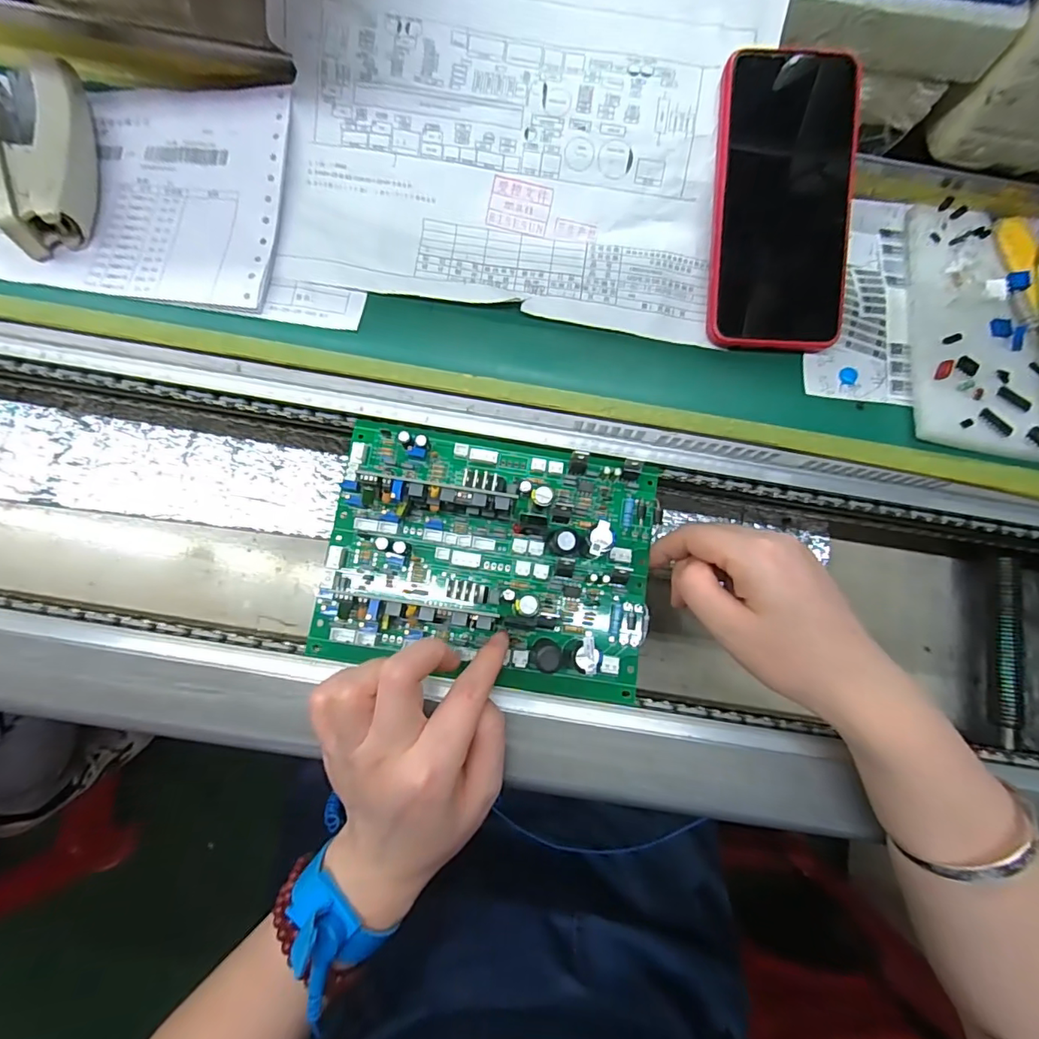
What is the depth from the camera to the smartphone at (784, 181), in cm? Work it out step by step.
Edge pixels: (793, 49), (774, 350)
True span across the line of sight: about 17.3 cm
Span in the image = sqrt((793 - 774)^2 + (350 - 49)^2) = 302 px
Focal length: about 520 px
Distance = focal length * true span / span in the image = 520 * 17.3 / 302 = 29.8 cm
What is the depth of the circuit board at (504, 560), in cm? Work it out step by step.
Edge pixels: (329, 535), (647, 588)
True span across the line of sight: about 17.2 cm
Span in the image = sqrt((647 - 329)^2 + (588 - 535)^2) = 322 px
Distance = focal length * true span / span in the image = 520 * 17.2 / 322 = 27.8 cm
